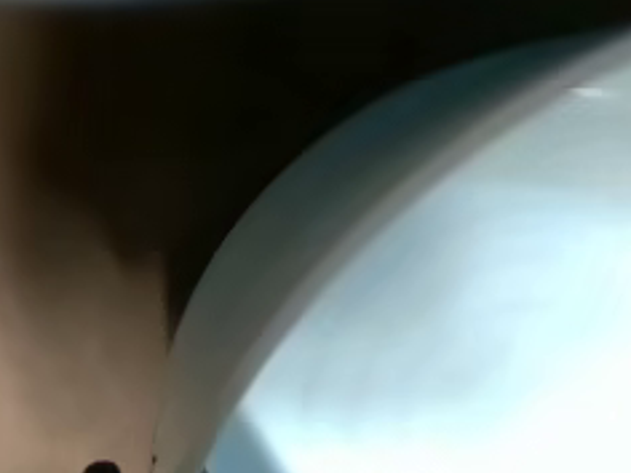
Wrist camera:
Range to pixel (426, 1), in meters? 0.115
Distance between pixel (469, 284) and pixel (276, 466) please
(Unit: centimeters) 3.7
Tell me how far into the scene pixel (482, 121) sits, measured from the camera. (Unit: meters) 0.117
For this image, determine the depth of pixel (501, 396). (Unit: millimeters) 130
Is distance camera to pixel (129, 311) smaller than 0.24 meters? yes
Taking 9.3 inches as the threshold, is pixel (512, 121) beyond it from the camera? no
